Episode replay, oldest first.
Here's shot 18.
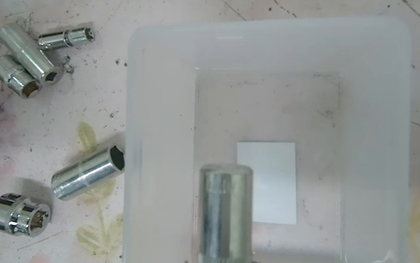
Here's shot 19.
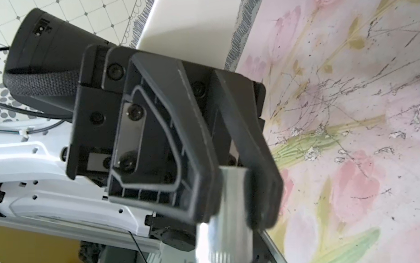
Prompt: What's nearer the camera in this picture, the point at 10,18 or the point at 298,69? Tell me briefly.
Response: The point at 298,69, I think.

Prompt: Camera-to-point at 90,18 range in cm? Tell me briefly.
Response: Close to 64 cm.

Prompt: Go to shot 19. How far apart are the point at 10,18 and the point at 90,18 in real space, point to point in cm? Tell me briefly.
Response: About 15 cm, straight-line.

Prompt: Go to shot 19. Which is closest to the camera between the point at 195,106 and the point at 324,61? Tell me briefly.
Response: The point at 195,106, I think.

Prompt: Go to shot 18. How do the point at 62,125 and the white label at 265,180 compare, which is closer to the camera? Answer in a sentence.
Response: The closer one is the white label at 265,180.

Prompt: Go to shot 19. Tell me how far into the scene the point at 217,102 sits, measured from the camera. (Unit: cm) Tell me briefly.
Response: Estimated at 14 cm.

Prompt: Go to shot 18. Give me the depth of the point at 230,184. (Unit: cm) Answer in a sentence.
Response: I'd estimate 8 cm.

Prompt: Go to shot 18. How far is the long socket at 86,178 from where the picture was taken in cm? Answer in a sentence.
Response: It's 20 cm away.

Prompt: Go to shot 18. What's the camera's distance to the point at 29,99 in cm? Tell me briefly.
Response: Maybe 22 cm.

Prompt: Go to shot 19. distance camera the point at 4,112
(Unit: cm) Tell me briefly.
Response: Maybe 65 cm.

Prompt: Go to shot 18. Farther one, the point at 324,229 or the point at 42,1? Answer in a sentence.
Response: The point at 42,1 is further.

